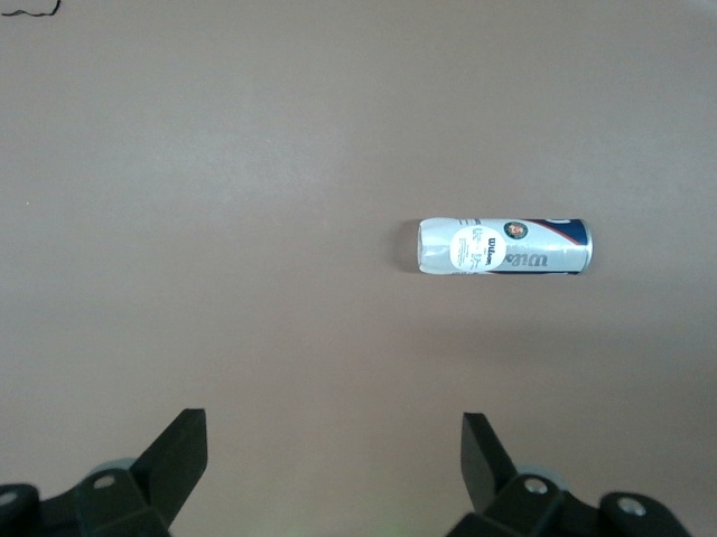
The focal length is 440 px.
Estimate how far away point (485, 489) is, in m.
0.123
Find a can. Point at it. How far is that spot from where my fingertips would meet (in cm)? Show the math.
Where the fingertips would meet: pixel (334, 437), depth ≈ 16.4 cm
Can: pixel (454, 245), depth ≈ 54.4 cm
Forward = object depth - fingertip depth = 54.4 - 16.4 = 38.0 cm
Right of the fingertips ≈ 12.6 cm
Down from the fingertips ≈ -9.7 cm
Distance = sqrt(forward^2 + right^2 + down^2) = sqrt(38.0^2 + 12.6^2 + (-9.7)^2) = 41.2 cm
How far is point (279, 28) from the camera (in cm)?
58.6
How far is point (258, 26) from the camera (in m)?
0.587
